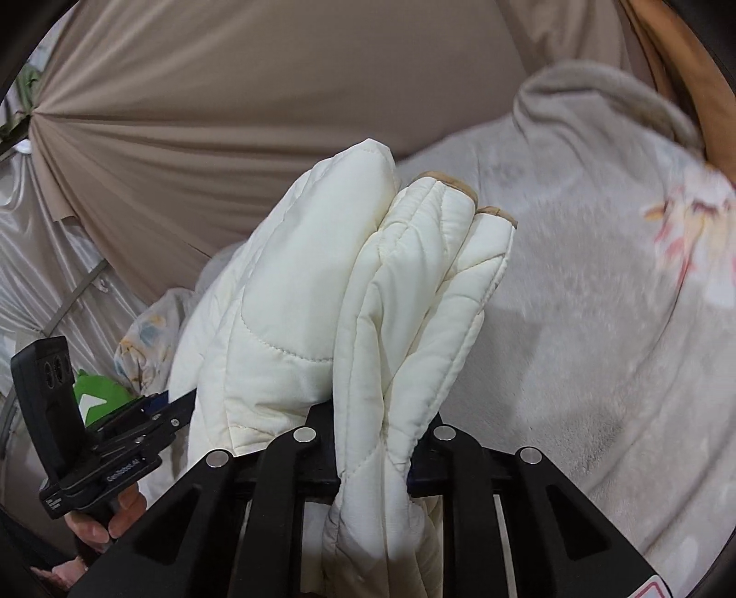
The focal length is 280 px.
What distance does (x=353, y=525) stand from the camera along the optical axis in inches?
2.59

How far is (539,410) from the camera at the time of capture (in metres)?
0.165

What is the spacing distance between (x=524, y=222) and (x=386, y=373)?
290 mm

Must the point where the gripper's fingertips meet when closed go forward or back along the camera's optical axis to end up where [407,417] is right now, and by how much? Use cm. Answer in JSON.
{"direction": "back", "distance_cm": 4.6}

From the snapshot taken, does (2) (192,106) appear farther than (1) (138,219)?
No

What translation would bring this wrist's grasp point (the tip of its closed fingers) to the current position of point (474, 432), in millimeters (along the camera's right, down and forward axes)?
(75, 53, 56)

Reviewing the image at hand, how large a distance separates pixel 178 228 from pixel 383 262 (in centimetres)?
86.0

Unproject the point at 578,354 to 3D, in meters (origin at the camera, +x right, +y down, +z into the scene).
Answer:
(0.156, 0.033, 0.170)

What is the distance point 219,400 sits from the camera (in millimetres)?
109

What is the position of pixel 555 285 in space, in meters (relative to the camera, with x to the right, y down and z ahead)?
(0.168, -0.022, 0.220)

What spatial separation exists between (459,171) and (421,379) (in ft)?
1.377

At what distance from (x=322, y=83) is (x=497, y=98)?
1.076 feet

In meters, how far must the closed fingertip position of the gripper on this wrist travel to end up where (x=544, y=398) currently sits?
0.131

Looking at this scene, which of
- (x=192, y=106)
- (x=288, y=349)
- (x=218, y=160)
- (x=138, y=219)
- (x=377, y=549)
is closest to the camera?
(x=377, y=549)

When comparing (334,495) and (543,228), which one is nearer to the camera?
(334,495)

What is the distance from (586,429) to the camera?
0.134 meters

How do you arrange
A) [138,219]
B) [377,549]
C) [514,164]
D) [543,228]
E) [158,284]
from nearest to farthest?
[377,549] → [543,228] → [514,164] → [138,219] → [158,284]

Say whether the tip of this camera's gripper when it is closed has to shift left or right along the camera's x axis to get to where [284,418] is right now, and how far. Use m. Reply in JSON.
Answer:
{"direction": "left", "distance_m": 0.034}

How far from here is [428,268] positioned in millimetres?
91

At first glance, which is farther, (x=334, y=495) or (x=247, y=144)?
(x=247, y=144)

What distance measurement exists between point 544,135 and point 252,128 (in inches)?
20.96

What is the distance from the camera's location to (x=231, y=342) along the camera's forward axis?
0.344 feet

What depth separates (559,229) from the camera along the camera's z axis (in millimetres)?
255

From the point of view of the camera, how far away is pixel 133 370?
66.7 cm

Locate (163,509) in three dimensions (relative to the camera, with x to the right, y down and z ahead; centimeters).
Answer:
(-5.2, 5.0, 4.4)

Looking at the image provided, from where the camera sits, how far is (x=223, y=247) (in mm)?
757

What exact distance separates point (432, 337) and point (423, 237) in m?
0.033
